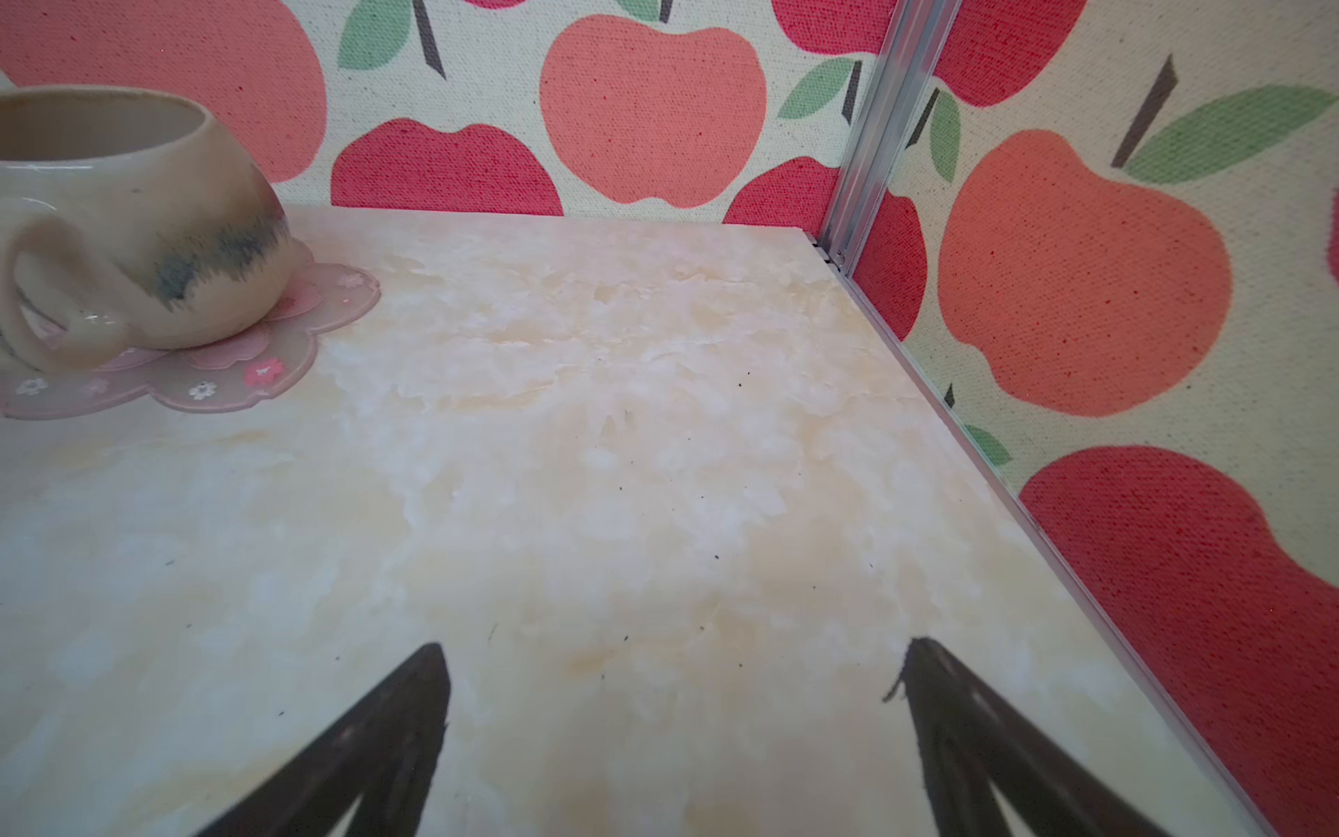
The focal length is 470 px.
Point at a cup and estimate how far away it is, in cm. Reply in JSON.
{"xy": [150, 251], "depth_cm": 18.6}
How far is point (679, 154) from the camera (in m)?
0.414
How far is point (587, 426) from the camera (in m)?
0.239
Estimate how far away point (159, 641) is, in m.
0.152
